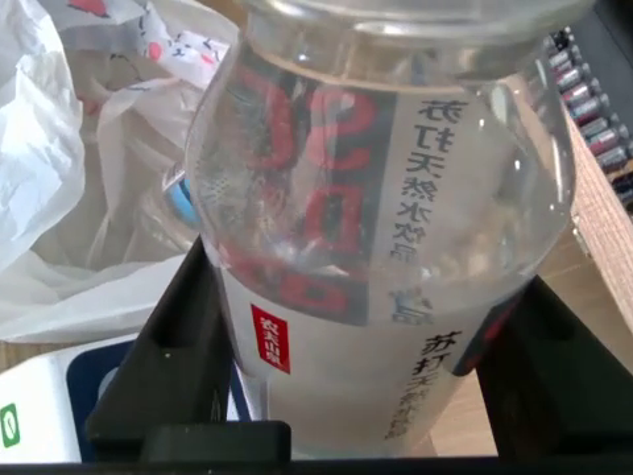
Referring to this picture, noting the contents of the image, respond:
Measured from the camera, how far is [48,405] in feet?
0.528

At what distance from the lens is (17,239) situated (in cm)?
16.5

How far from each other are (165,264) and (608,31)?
227.4 cm

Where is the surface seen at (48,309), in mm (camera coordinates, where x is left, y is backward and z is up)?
(104, -160, -28)

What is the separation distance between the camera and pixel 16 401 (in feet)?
0.520

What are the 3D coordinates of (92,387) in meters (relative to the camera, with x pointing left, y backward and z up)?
(0.094, -0.174, -0.063)

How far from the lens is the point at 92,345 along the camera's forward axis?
17.1 cm

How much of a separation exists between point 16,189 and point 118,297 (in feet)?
0.201

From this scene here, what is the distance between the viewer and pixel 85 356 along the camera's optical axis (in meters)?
0.170

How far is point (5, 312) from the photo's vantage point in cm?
15.1

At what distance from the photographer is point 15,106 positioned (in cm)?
17.6

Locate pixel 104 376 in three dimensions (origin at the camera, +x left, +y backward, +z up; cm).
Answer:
(9.0, -17.6, -5.9)

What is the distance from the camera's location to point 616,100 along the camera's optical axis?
1.815 m

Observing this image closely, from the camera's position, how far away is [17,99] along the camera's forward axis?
0.580ft

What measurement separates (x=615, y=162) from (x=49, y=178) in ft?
6.320
